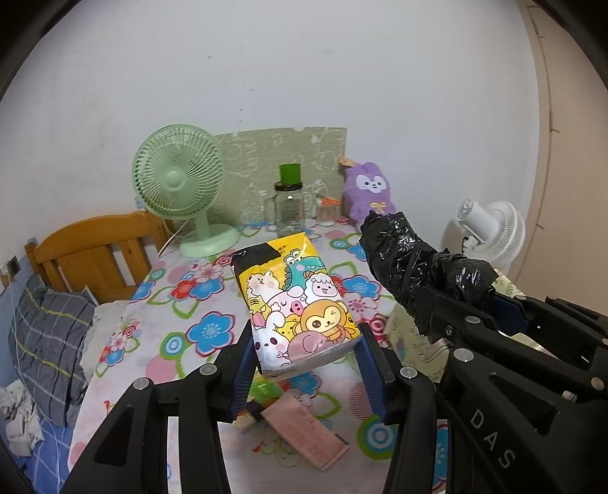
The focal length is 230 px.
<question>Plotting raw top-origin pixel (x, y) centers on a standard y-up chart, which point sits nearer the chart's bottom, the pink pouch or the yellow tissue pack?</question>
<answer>The yellow tissue pack.</answer>
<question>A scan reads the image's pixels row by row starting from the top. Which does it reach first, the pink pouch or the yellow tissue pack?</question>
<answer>The yellow tissue pack.</answer>
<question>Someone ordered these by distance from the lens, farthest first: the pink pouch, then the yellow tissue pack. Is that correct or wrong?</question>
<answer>Correct.</answer>
